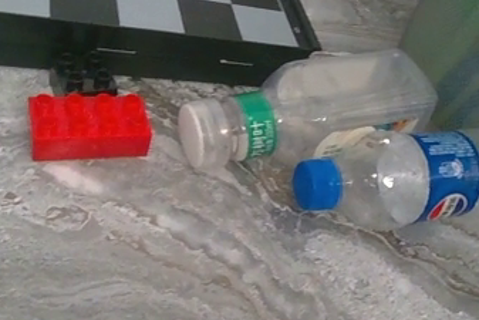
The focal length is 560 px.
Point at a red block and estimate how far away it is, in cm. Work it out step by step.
Pixel: (73, 125)
Opposite edges: (30, 127), (149, 127)
Apparent span = 149 - 30 = 119 px
True span ~ 6.3 cm
Distance = focal length * true span / apparent span = 560 * 6.3 / 119 = 29.6 cm
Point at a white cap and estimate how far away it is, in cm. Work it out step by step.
Pixel: (205, 135)
Opposite edges: (199, 100), (211, 168)
Apparent span = sqrt((211 - 199)**2 + (168 - 100)**2) = 69 px
True span ~ 4.0 cm
Distance = focal length * true span / apparent span = 560 * 4.0 / 69 = 32.5 cm
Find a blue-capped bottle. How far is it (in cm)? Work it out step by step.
Pixel: (391, 181)
Opposite edges: (414, 134), (417, 221)
Apparent span = sqrt((417 - 414)**2 + (221 - 134)**2) = 87 px
True span ~ 5.3 cm
Distance = focal length * true span / apparent span = 560 * 5.3 / 87 = 34.1 cm
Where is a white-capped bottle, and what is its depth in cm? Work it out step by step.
Pixel: (306, 110)
Opposite edges: (181, 143), (426, 77)
Apparent span = sqrt((426 - 181)**2 + (143 - 77)**2) = 254 px
True span ~ 16.7 cm
Distance = focal length * true span / apparent span = 560 * 16.7 / 254 = 36.8 cm
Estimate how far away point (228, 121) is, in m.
0.318
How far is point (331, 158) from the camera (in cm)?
33.3
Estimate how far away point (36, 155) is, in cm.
30.0
